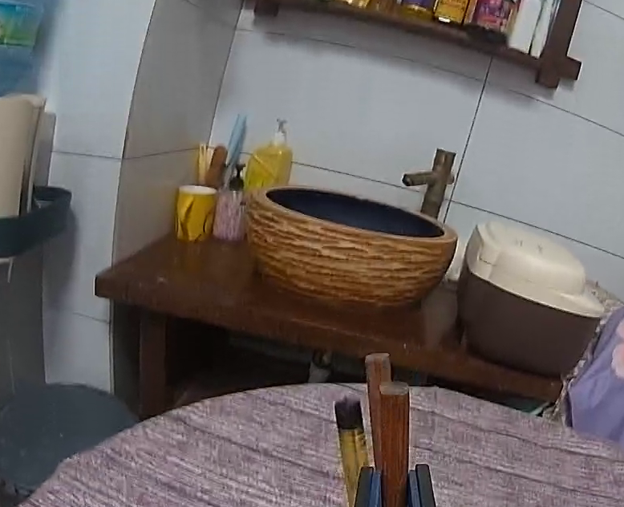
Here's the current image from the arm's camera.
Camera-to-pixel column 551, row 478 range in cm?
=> I'd say 43.4 cm.
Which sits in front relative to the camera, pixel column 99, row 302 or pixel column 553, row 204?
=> The closer one is pixel column 99, row 302.
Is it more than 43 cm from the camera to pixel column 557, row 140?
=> Yes.
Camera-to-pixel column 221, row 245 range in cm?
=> I'd say 101.6 cm.
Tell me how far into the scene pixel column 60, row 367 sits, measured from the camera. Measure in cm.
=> Close to 90.2 cm.
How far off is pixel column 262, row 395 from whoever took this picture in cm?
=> That's 51.1 cm.
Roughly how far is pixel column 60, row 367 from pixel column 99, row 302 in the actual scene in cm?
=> 18.9 cm or so.
